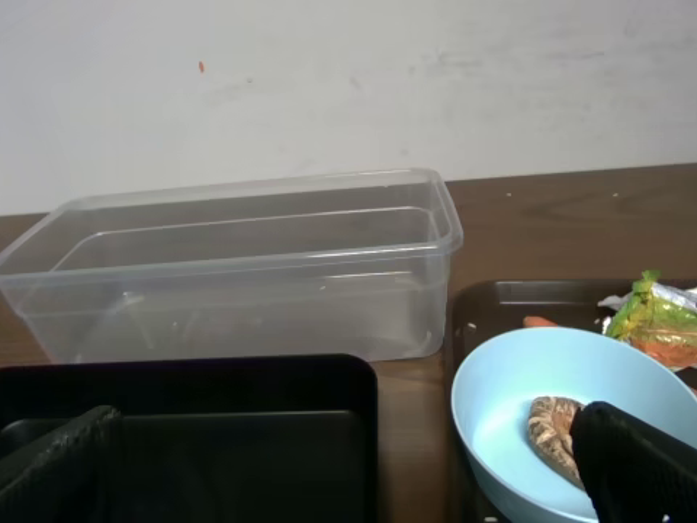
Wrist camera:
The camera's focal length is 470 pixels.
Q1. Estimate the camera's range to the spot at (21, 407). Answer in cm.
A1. about 31.7 centimetres

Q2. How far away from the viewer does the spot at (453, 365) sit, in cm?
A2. about 32.1 centimetres

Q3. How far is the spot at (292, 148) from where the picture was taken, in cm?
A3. about 58.3 centimetres

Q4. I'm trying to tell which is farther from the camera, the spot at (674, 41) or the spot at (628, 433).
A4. the spot at (674, 41)

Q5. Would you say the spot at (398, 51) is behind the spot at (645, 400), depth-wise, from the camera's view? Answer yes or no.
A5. yes

